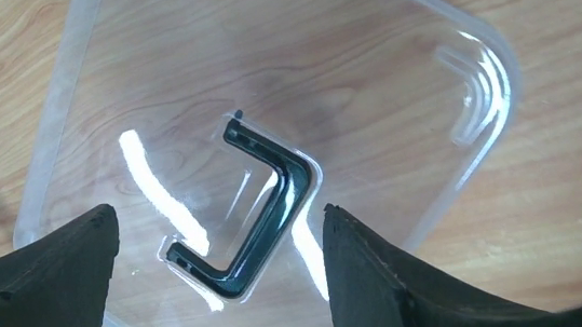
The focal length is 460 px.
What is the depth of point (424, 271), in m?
0.090
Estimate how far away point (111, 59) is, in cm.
21.8
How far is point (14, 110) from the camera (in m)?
0.249
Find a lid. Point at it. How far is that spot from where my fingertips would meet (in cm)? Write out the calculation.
Where the fingertips would meet: pixel (214, 216), depth ≈ 14.9 cm
Lid: pixel (276, 86), depth ≈ 19.5 cm
Ahead = object depth - fingertip depth = 19.5 - 14.9 = 4.6 cm
Right of the fingertips ≈ 2.4 cm
Down from the fingertips ≈ -4.9 cm
Distance = sqrt(ahead^2 + right^2 + down^2) = sqrt(4.6^2 + 2.4^2 + (-4.9)^2) = 7.1 cm
